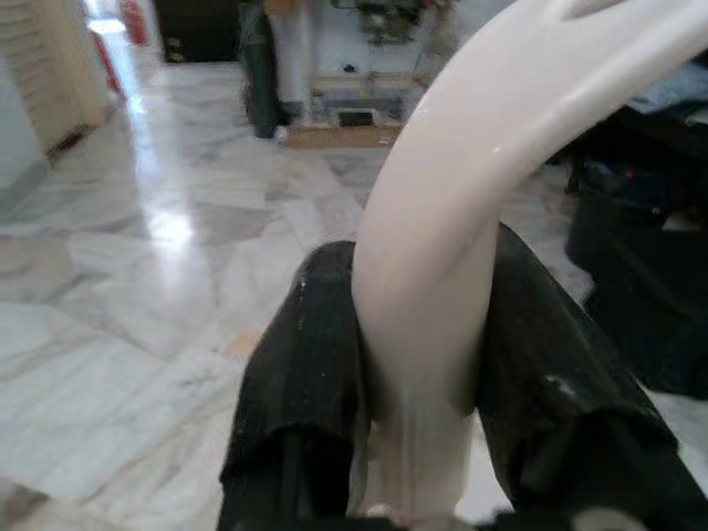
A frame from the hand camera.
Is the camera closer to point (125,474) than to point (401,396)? No.
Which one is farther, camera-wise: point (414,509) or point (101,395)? Point (101,395).
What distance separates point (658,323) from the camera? 0.986 m.
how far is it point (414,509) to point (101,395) 1.117 m.
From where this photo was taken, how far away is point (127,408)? 0.981 m.
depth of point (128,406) 0.987 m.
